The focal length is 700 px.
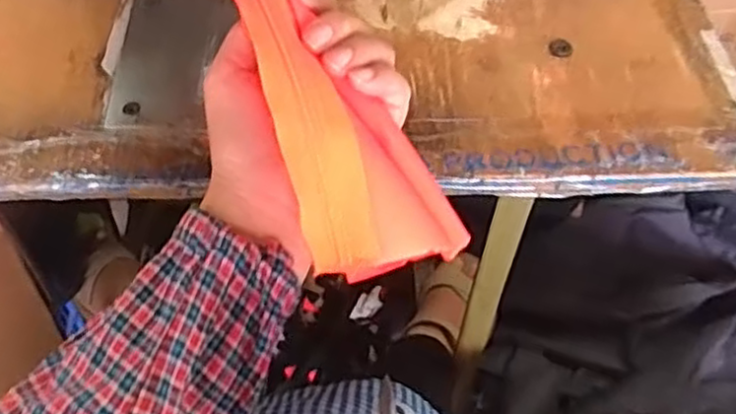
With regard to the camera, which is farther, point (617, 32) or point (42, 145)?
point (617, 32)

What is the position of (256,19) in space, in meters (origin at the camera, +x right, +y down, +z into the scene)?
(-0.049, -0.082, 0.299)

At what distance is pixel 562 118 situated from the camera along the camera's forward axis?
16.65 inches

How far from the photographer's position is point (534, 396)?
1043 millimetres

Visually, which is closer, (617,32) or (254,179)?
(254,179)

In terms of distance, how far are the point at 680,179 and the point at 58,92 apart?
363 mm

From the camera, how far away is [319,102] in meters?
0.30

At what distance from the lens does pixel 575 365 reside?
1146 millimetres

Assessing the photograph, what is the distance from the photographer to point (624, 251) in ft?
3.89

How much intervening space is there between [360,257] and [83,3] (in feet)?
0.99

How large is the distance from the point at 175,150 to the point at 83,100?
0.08m

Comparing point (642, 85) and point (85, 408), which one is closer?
point (85, 408)

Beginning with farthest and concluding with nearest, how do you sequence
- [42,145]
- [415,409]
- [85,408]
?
1. [415,409]
2. [42,145]
3. [85,408]

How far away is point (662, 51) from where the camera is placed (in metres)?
0.46

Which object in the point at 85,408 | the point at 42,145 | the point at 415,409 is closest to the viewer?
the point at 85,408

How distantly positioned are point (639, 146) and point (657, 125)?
2.1 centimetres

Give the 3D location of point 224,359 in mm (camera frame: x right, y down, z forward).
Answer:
(-63, 65, 303)

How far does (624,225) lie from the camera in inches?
47.88

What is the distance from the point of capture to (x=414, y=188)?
31.1 cm

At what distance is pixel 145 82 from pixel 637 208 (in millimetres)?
990

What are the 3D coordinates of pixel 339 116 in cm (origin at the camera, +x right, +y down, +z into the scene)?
(-1.3, -3.9, 29.9)

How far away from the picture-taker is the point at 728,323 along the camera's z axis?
3.722 ft

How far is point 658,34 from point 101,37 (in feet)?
1.17
